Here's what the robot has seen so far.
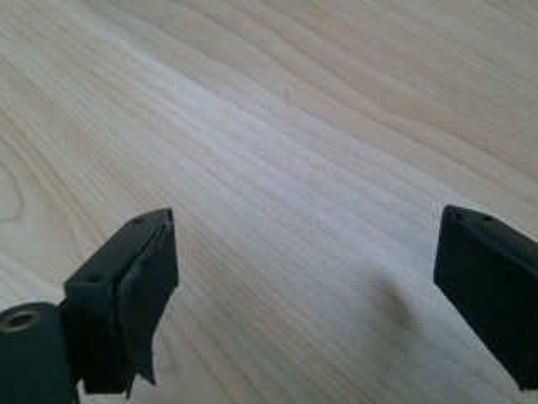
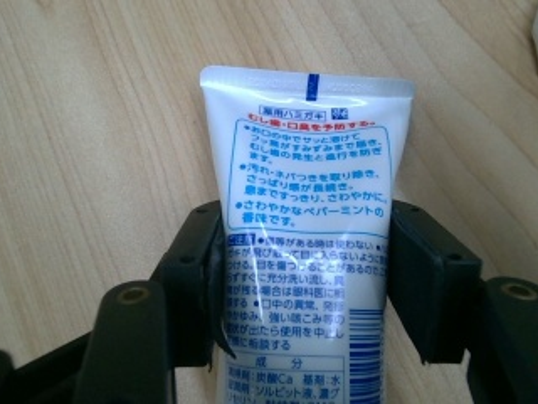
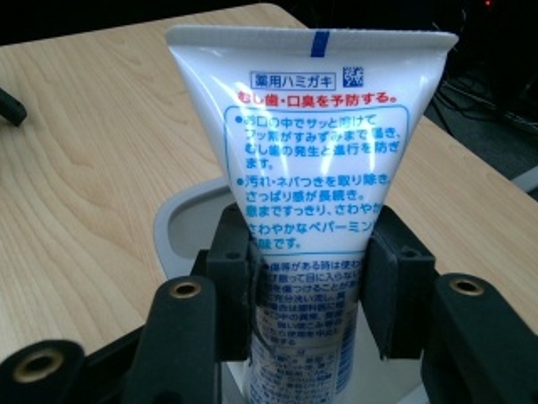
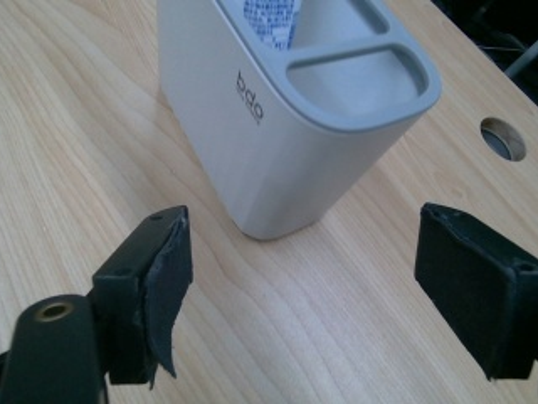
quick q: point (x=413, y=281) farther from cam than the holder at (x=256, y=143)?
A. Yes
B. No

A

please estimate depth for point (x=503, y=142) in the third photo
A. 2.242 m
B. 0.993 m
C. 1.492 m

C

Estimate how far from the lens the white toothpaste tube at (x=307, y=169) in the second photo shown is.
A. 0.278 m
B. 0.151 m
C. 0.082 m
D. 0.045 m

C

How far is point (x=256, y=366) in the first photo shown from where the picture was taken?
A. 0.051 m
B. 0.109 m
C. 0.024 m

B

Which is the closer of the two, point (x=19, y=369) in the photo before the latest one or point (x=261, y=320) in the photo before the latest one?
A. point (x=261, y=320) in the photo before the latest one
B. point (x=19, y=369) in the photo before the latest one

B

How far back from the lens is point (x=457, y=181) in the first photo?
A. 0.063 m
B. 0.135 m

B

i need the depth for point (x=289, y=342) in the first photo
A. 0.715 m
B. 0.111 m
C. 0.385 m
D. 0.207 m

B

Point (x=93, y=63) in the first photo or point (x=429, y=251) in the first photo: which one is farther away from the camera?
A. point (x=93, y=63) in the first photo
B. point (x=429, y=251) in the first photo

A

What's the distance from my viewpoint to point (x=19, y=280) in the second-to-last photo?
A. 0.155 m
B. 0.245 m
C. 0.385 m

B

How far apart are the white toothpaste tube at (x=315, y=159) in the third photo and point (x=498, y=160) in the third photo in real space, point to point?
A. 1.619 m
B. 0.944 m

A

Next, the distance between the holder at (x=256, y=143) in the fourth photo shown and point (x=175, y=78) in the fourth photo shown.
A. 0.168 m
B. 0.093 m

B

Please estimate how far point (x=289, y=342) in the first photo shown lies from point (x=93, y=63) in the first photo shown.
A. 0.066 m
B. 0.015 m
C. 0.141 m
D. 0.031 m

C

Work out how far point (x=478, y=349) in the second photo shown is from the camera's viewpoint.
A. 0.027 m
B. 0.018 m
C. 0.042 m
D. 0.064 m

D

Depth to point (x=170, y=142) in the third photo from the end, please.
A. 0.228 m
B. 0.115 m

B

